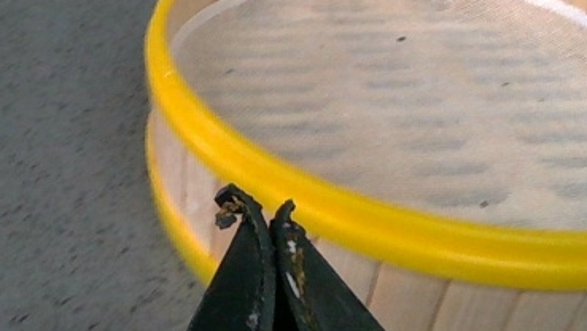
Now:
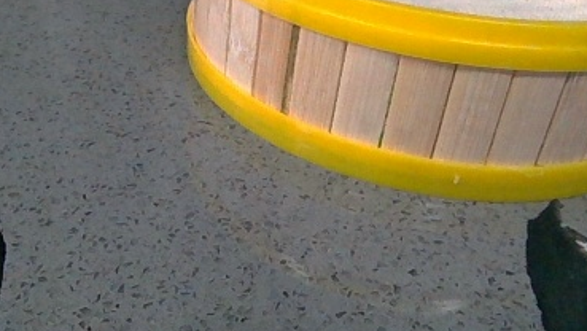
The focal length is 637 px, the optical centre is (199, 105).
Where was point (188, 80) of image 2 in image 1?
[146, 210]
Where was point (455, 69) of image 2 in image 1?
[448, 282]
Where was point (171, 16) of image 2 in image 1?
[135, 108]
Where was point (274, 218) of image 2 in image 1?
out of view
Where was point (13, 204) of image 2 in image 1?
out of view
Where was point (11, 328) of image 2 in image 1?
out of view
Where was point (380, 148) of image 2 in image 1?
out of view
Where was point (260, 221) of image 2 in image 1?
out of view
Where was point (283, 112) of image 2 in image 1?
hidden
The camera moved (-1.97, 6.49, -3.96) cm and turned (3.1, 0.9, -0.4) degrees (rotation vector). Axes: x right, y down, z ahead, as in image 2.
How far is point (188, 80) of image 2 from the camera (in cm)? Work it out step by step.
Match in image 1: (146, 210)
Lens distortion: small
Corrected for the turn = (146, 210) rotated by (-3.1, -0.9, 0.4) degrees = (134, 246)
Shift in y = 246 − 80 = 166 px
Pixels from centre = 246 − 105 = 141 px
Depth = (focal length × move down − pixels from centre × move ahead) / shift = (637 × 6.49 − 141 × (-3.96)) / 166 = (4134.13 − (-558.36)) / 166 = 4692.49 / 166 = 28.3 cm
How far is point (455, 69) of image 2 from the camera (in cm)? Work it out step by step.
Match in image 1: (448, 282)
Lens distortion: small
Corrected for the turn = (448, 282) rotated by (-3.1, -0.9, 0.4) degrees = (439, 320)
Shift in y = 320 − 69 = 251 px
Pixels from centre = 320 − 105 = 215 px
Depth = (focal length × move down − pixels from centre × move ahead) / shift = (637 × 6.49 − 215 × (-3.96)) / 251 = (4134.13 − (-851.4)) / 251 = 4985.53 / 251 = 19.9 cm
